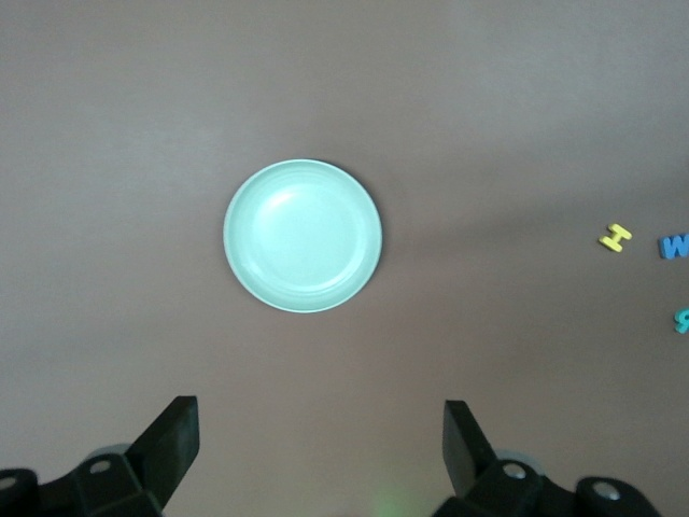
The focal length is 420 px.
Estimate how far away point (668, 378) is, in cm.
63.5
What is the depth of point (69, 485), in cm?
10.1
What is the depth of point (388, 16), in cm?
49.9
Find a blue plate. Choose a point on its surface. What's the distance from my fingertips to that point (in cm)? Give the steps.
Where the fingertips would meet: at (321, 420), depth ≈ 16.4 cm
Blue plate: at (303, 232), depth ≈ 55.4 cm
Ahead = object depth − fingertip depth = 55.4 − 16.4 = 39.0 cm
Right of the fingertips ≈ -4.9 cm
Down from the fingertips ≈ -10.3 cm
Straight-line distance = √(ahead² + right² + down²) = √(39.0² + (-4.9)² + (-10.3)²) = 40.6 cm
